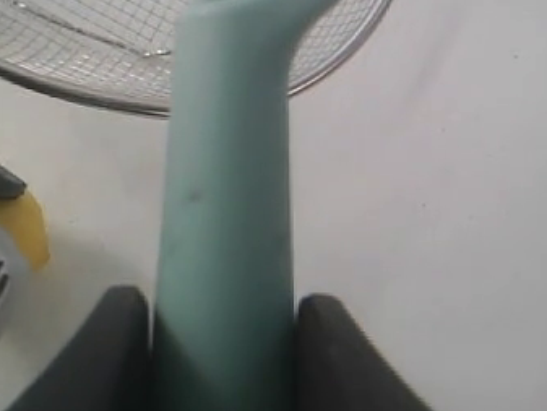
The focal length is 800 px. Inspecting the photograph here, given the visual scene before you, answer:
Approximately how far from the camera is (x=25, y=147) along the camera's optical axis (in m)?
0.367

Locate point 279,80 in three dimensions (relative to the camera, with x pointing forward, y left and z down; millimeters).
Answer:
(113, -1, -18)

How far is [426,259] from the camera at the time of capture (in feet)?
1.267

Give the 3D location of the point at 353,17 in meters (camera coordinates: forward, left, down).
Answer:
(0.340, -0.034, -0.081)

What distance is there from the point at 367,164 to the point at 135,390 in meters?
0.298

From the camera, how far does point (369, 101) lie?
393 mm

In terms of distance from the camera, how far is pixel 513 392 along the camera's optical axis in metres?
0.383

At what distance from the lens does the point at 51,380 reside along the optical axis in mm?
89

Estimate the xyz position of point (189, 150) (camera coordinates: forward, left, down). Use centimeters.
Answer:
(10.9, 1.2, -0.8)

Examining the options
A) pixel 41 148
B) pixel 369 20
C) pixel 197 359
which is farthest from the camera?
pixel 41 148

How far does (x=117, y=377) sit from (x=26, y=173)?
0.292 metres

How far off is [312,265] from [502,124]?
0.119 meters

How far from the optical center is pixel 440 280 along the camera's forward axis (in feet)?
1.264

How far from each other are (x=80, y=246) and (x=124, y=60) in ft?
0.295

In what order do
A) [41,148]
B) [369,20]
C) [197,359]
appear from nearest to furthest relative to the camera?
[197,359], [369,20], [41,148]

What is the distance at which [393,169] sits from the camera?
1.280 ft

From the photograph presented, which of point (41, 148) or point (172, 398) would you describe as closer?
point (172, 398)

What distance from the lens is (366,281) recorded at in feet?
1.248

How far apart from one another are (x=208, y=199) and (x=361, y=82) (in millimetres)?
299

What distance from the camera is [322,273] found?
0.378m

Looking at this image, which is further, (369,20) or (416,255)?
(416,255)

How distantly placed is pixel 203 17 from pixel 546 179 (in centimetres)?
32.2
